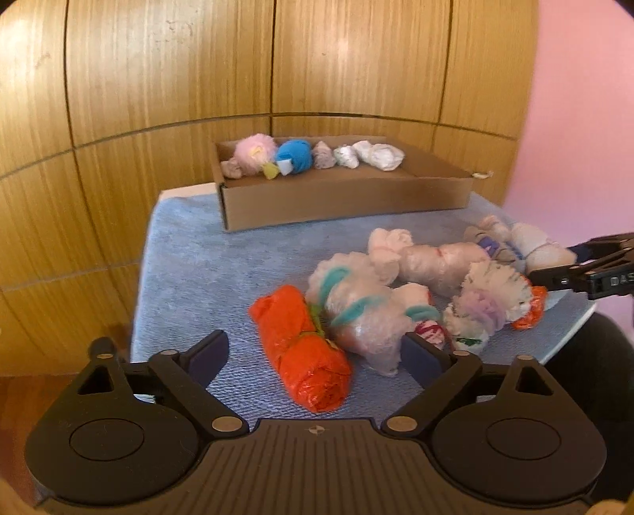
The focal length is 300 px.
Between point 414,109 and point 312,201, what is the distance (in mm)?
367

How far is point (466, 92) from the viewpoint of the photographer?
0.493 meters

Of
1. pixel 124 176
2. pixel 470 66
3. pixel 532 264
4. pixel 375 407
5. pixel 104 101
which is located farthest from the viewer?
pixel 470 66

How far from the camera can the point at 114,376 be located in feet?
0.225

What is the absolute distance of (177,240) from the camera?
0.260 m

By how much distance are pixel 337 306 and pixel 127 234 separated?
17.54 inches

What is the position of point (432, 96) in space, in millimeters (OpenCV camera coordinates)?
(226, -338, 477)

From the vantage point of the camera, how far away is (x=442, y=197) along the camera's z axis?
0.339 metres

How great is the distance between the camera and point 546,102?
50.0cm

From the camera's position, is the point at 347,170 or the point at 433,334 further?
the point at 347,170

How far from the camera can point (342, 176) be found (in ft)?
1.355

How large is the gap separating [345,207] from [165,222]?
0.192m

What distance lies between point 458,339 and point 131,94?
489 mm

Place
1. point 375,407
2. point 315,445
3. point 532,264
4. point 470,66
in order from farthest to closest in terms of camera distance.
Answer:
1. point 470,66
2. point 532,264
3. point 375,407
4. point 315,445

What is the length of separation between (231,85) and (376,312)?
0.400 metres

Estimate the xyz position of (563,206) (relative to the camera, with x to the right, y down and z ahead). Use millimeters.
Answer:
(629, -158, 551)

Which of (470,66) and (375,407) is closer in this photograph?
(375,407)

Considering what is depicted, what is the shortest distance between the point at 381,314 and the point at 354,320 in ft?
0.046

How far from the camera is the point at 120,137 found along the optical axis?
13.62 inches

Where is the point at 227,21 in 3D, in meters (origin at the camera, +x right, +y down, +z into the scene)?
(-0.129, -0.358, 0.303)

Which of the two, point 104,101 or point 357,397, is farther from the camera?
point 104,101

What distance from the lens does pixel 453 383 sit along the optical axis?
2.89 inches

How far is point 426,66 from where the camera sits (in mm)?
435
